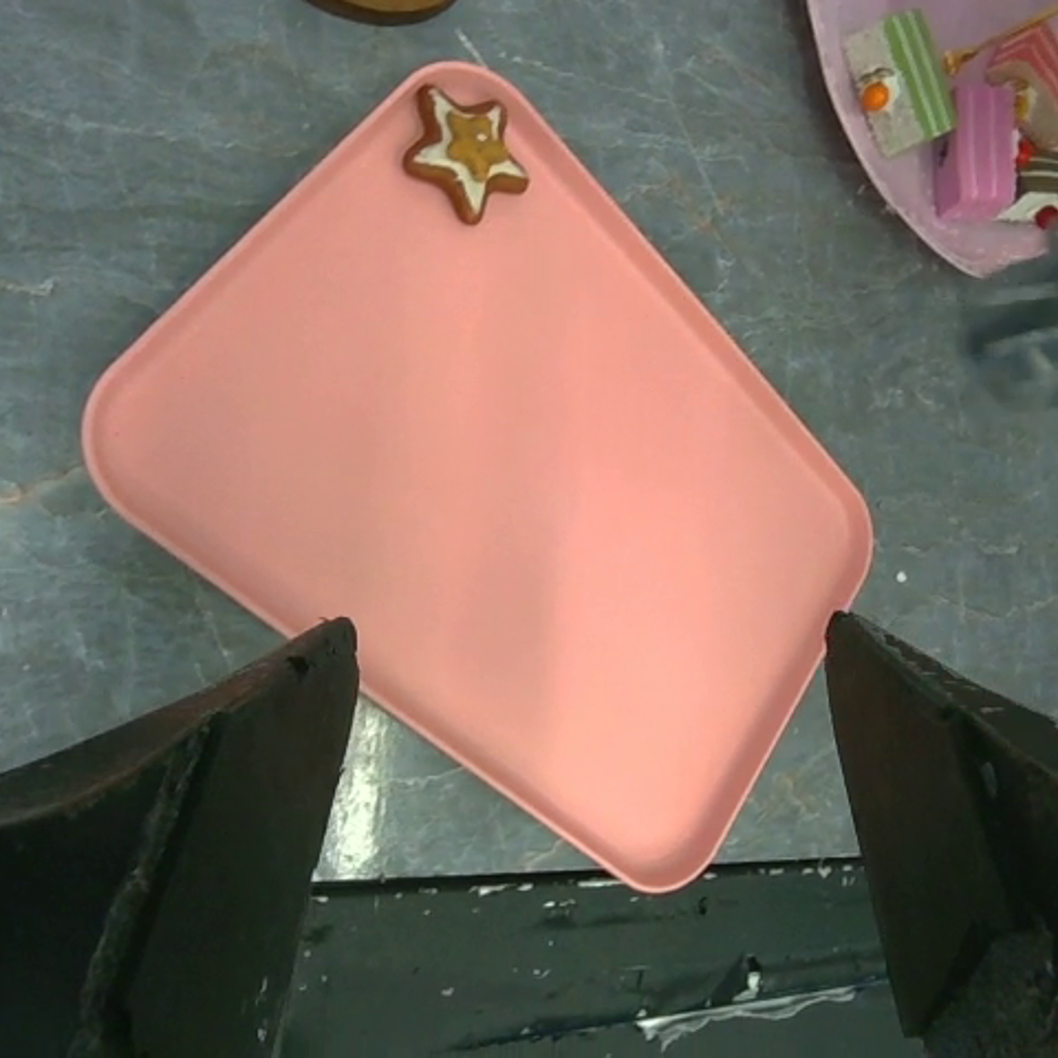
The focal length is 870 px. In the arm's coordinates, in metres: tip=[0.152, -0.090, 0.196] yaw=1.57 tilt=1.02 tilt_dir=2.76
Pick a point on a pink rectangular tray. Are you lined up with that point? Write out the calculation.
Pink rectangular tray: at (486, 441)
Spot straight below the gripper: (318, 607)
Error right in the image ~ 0.065 m
Error up in the image ~ 0.065 m
Image right, in the arm's axes = (cos(yaw), sin(yaw)) = (cos(1.57), sin(1.57)) = (0.001, 1.000)
Image up, in the arm's axes = (-sin(yaw), cos(yaw)) = (-1.000, 0.001)
Move = error right * image right + error up * image up = 0.065 * (0.001, 1.000) + 0.065 * (-1.000, 0.001) = (-0.065, 0.065) m
Goal = tip + move = (0.152, -0.090) + (-0.065, 0.065) = (0.087, -0.025) m
Length of the move = sqrt((-0.065)**2 + 0.065**2) = 0.092 m
Lined up (within 0.02 m)? 0.092 >= 0.02, so no
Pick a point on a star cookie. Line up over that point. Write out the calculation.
Star cookie: at (461, 155)
Spot straight below the gripper: (318, 607)
Error right in the image ~ 0.046 m
Error up in the image ~ 0.171 m
Image right, in the arm's axes = (cos(yaw), sin(yaw)) = (cos(1.57), sin(1.57)) = (0.001, 1.000)
Image up, in the arm's axes = (-sin(yaw), cos(yaw)) = (-1.000, 0.001)
Move = error right * image right + error up * image up = 0.046 * (0.001, 1.000) + 0.171 * (-1.000, 0.001) = (-0.171, 0.046) m
Goal = tip + move = (0.152, -0.090) + (-0.171, 0.046) = (-0.019, -0.044) m
Length of the move = sqrt((-0.171)**2 + 0.046**2) = 0.177 m
Already lined up (within 0.02 m)? 0.177 >= 0.02, so no
